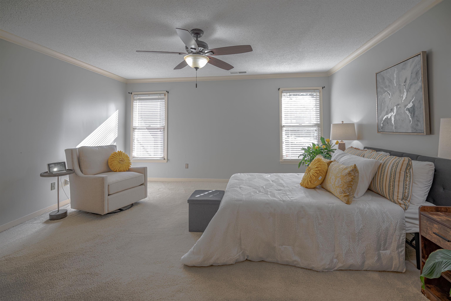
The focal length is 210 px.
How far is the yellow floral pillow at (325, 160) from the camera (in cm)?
250.8
